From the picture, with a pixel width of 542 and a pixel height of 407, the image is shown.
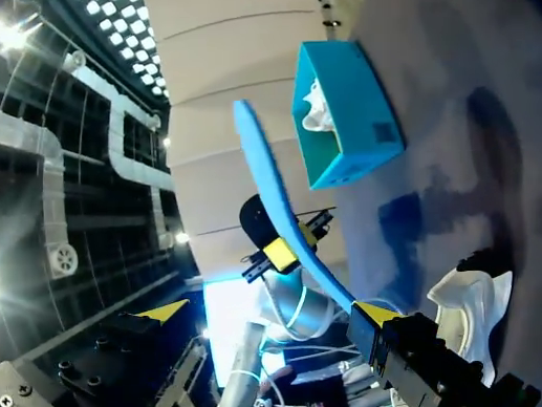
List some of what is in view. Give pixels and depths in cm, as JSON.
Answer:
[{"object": "insole", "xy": [278, 201], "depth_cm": 15.5}]

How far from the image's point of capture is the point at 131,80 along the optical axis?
3.959 metres

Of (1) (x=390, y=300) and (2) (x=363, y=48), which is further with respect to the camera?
(1) (x=390, y=300)

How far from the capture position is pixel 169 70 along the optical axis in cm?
183.4

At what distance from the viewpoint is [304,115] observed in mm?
743

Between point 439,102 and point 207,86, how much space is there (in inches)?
88.25

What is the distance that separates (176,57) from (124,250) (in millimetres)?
4184

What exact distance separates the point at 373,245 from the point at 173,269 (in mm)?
6262

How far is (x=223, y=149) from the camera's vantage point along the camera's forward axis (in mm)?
1826

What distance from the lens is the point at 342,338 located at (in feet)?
6.162

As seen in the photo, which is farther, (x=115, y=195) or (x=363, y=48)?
(x=115, y=195)

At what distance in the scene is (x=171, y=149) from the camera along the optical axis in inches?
73.53

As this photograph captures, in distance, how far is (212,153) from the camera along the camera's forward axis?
5.984 ft

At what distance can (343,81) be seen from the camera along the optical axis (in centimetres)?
38.7

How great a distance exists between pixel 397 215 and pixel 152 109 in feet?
21.202

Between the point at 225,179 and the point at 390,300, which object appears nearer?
the point at 390,300

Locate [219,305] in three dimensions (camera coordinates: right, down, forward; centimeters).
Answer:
(-46.8, 91.4, 179.9)

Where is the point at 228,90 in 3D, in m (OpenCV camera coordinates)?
(-0.440, -1.178, 2.051)
